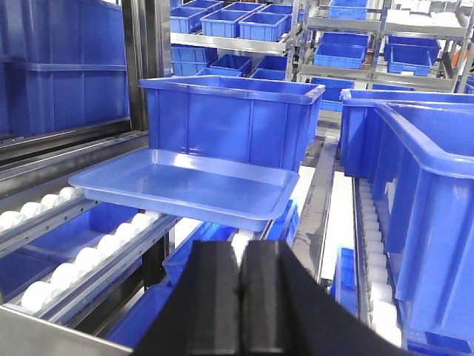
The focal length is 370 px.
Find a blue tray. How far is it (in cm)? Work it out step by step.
Pixel: (238, 194)
Edge pixels: (88, 169), (286, 202)
Span in pixels = sqrt((286 - 88)**2 + (202 - 169)**2) = 201 px
True span ~ 32.6 cm
Depth = focal length * true span / span in pixels = 370 * 32.6 / 201 = 60.0 cm
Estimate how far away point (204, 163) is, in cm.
74.1
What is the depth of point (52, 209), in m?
0.524
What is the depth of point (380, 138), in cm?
67.8
